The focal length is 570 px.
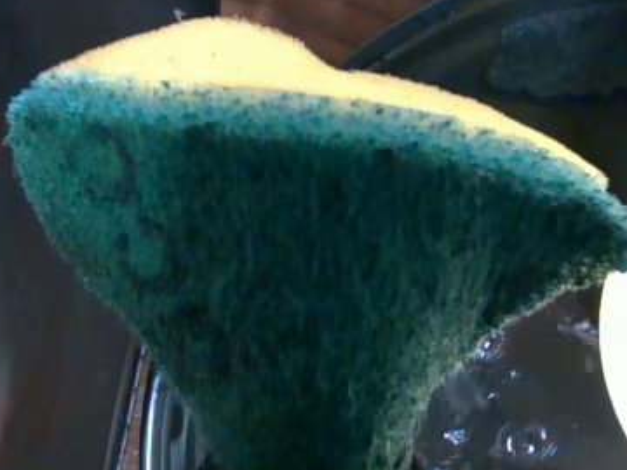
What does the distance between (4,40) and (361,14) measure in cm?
12.0

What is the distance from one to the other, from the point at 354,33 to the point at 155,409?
0.471 feet

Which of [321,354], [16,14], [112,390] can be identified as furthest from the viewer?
[112,390]

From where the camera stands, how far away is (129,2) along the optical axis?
18.3cm

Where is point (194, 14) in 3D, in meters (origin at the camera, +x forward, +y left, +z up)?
(0.186, 0.040, 0.074)

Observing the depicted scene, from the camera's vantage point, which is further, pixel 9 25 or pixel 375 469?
pixel 9 25

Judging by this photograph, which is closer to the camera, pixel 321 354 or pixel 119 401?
pixel 321 354

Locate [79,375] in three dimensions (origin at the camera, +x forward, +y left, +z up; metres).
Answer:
(0.203, 0.084, -0.050)

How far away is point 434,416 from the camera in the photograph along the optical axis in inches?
8.63

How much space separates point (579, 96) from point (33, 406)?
0.740ft

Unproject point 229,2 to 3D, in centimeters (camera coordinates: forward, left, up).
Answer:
(19.0, 2.9, 7.9)

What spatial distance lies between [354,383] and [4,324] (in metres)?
0.18

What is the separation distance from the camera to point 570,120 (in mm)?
203

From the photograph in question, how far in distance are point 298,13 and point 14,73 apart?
0.319ft

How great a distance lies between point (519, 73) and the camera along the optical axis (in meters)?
0.20

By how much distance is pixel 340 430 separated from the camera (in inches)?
2.54

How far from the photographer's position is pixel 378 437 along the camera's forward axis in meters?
0.07

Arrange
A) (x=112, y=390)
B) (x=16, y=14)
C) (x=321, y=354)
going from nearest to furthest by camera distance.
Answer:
1. (x=321, y=354)
2. (x=16, y=14)
3. (x=112, y=390)

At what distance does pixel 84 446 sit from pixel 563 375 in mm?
182

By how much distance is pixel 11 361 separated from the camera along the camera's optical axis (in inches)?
7.86

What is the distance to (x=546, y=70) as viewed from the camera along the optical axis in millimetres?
198

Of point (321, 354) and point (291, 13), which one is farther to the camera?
point (291, 13)

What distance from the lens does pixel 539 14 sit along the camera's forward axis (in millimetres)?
190
